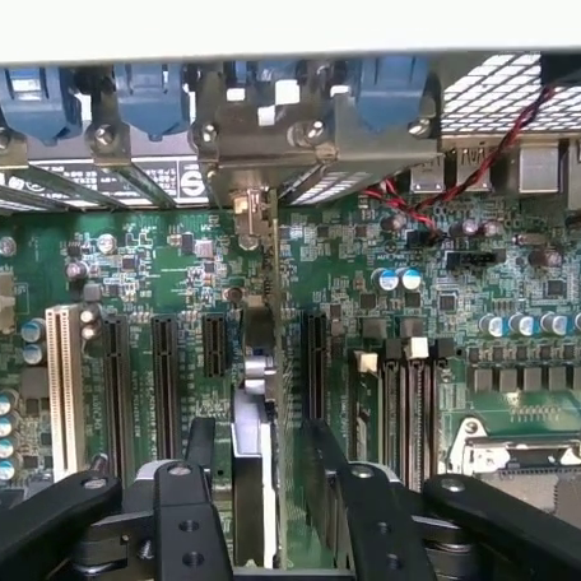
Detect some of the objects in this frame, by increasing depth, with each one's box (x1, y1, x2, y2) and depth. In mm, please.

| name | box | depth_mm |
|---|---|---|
| blue plastic clip | [350, 56, 429, 133] | 83 |
| blue plastic clip | [113, 64, 190, 141] | 84 |
| blue plastic clip | [229, 60, 297, 107] | 93 |
| white expansion slot | [46, 305, 85, 482] | 197 |
| blue silver capacitor | [396, 268, 423, 292] | 201 |
| blue silver capacitor | [371, 269, 399, 292] | 204 |
| blue silver capacitor | [20, 317, 46, 344] | 204 |
| black expansion slot | [201, 313, 228, 378] | 204 |
| blue silver capacitor | [22, 344, 45, 366] | 204 |
| black expansion slot | [301, 311, 327, 419] | 205 |
| black expansion slot | [150, 315, 182, 460] | 206 |
| black expansion slot | [102, 316, 136, 484] | 208 |

